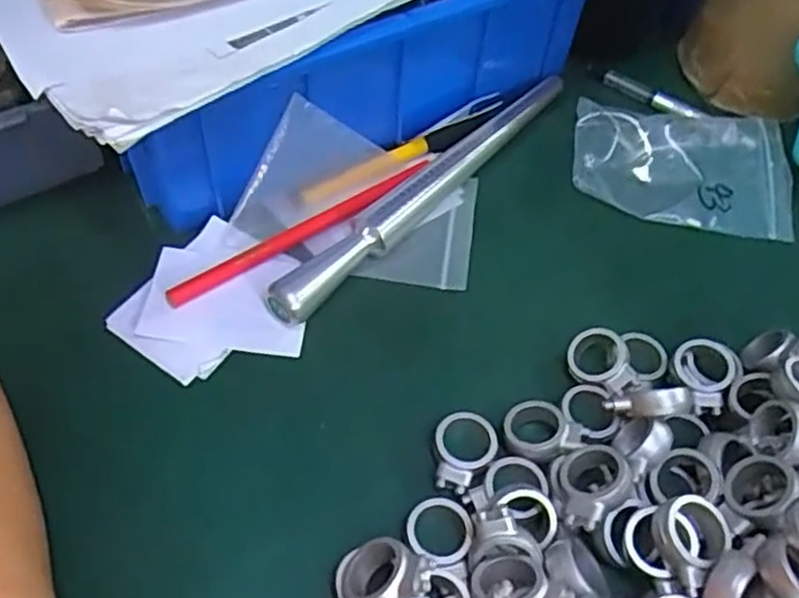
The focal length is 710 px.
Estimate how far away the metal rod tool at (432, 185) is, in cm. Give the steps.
Edges: (274, 314), (558, 78)
Actual span parallel to the image plane ≈ 19.7 cm
Apparent span = √((558 − 274)² + (314 − 78)²) = 369 px
Distance = focal length × actual span ÷ apparent span = 710 × 19.7 ÷ 369 = 37.9 cm
